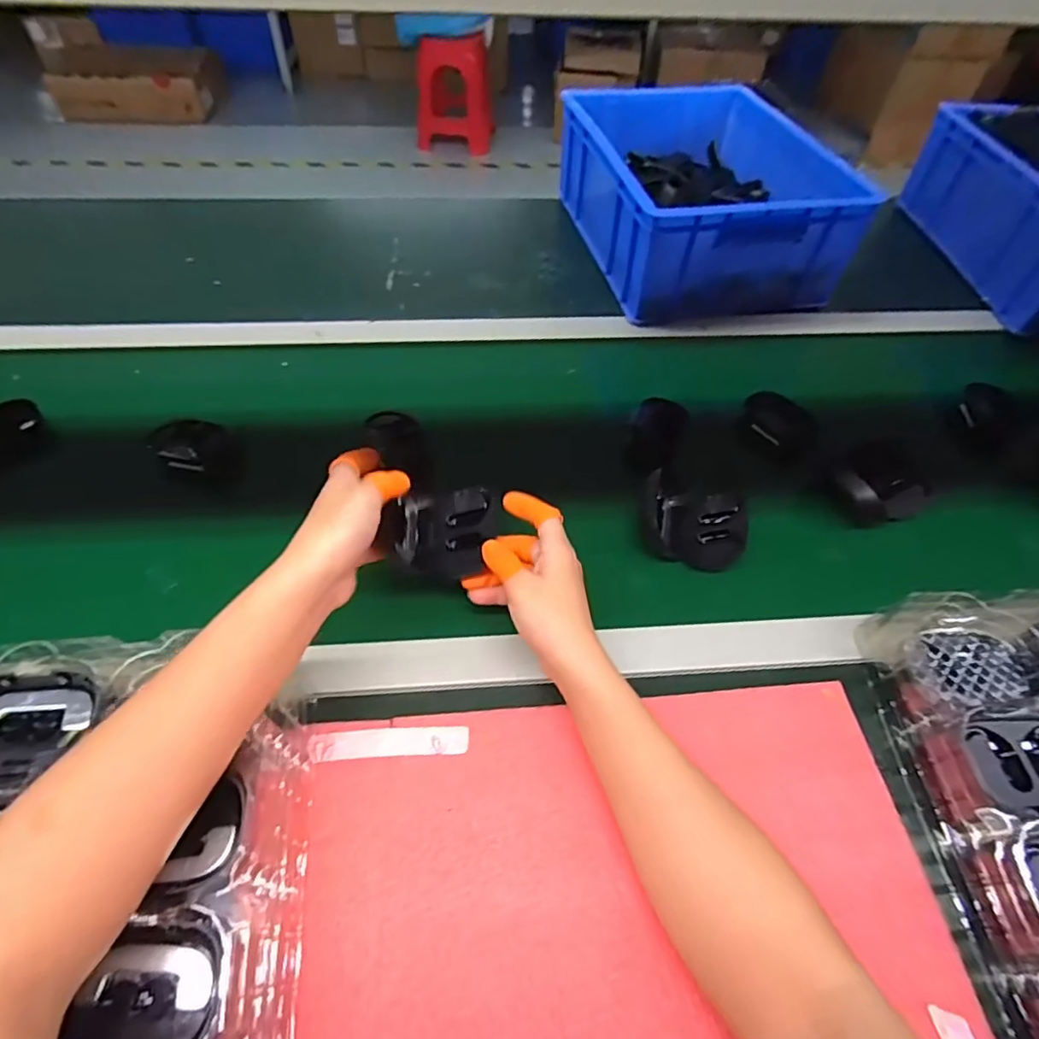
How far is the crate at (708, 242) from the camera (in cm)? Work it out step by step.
Edges: (559, 195), (885, 195)
Actual size ≈ 46.7 cm
Size in the image = 885 − 559 = 326 px
Focal length ≈ 590 px
Distance from the camera = focal length × actual size ÷ size in the image = 590 × 46.7 ÷ 326 = 84.5 cm
